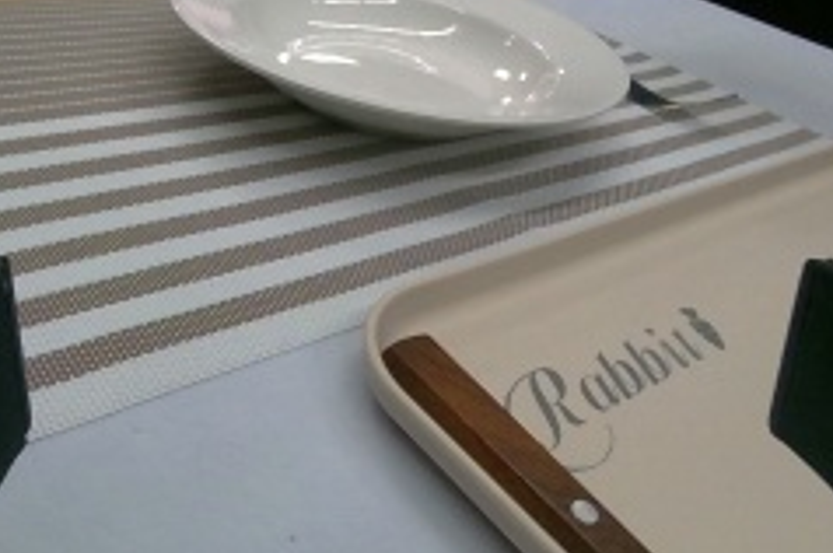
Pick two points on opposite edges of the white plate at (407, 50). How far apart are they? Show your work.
Actual size ~ 19.4 cm
Edges: (176, 11), (625, 86)
Size in pixels = sqrt((625 - 176)**2 + (86 - 11)**2) = 455 px
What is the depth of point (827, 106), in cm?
47.3
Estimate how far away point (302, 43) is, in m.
0.384
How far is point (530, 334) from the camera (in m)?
0.228
